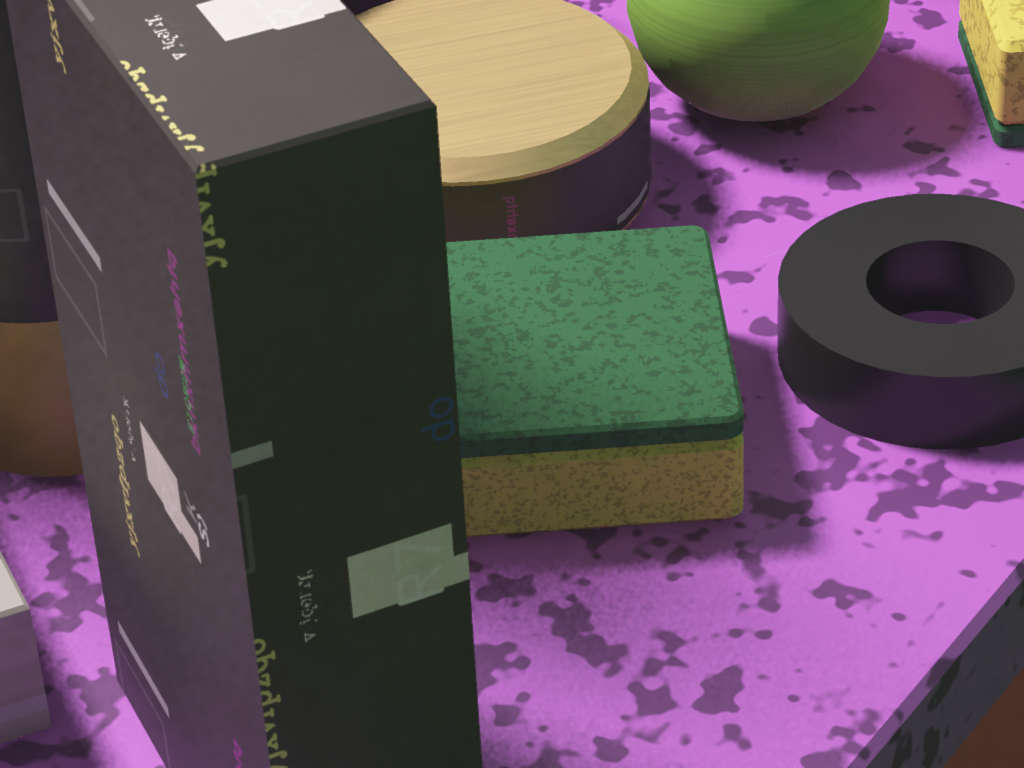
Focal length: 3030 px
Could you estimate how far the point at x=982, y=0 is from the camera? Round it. roughly 29 inches
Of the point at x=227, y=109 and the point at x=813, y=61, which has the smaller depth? the point at x=227, y=109
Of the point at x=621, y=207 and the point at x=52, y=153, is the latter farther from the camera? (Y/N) N
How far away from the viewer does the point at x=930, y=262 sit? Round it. roughly 26 inches
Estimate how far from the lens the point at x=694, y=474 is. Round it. roughly 24 inches
